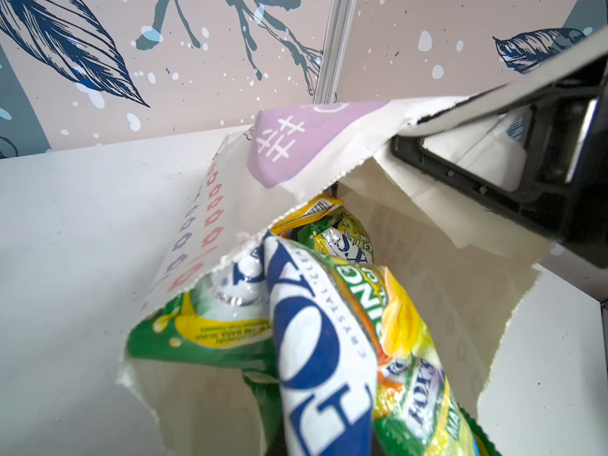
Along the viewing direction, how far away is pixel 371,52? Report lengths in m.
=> The estimated depth of pixel 371,52 from the camera is 0.578 m.
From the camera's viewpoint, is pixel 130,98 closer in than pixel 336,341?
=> no
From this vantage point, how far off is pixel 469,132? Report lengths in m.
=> Pixel 469,132 is at a depth of 0.111 m.
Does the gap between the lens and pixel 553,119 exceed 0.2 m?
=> no
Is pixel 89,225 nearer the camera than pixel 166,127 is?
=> yes
